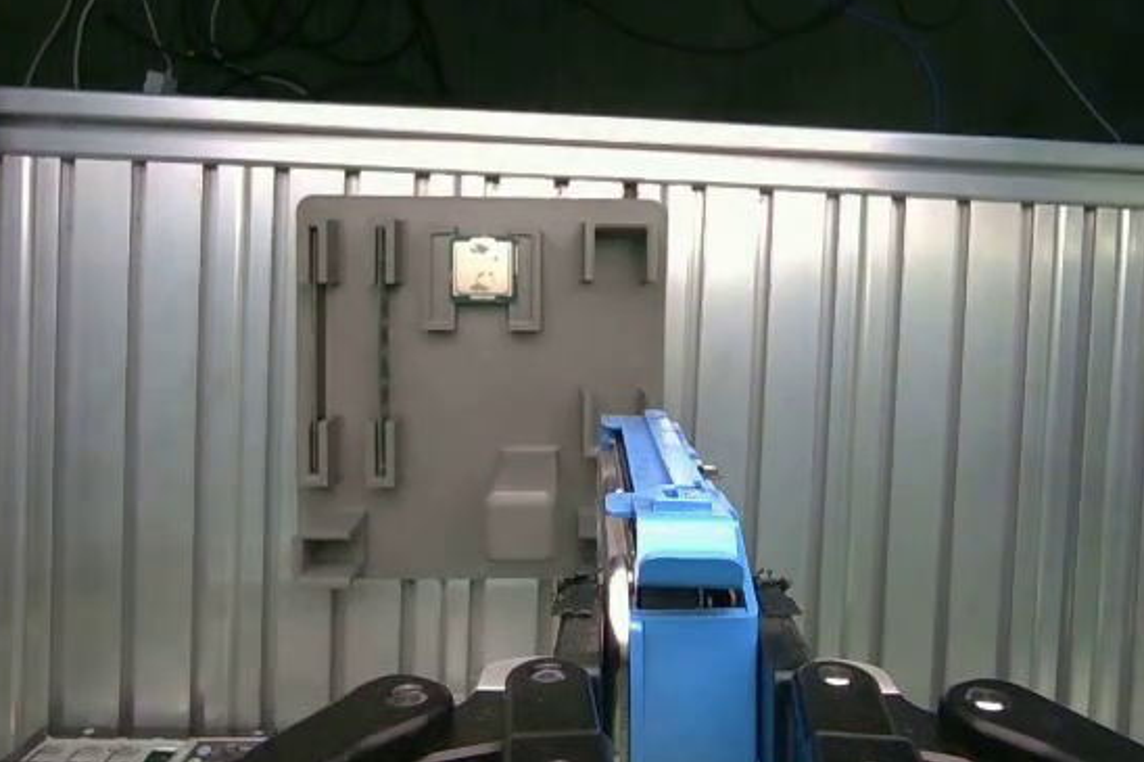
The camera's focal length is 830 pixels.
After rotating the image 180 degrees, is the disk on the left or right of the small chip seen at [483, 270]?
left
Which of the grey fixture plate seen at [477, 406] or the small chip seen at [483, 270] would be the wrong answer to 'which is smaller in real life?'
the grey fixture plate
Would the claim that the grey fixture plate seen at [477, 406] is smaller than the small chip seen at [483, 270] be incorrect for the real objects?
yes
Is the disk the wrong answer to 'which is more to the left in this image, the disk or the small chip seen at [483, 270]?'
yes
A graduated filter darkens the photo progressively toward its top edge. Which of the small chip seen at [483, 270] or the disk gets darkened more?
the small chip
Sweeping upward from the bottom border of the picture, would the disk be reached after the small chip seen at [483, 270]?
no
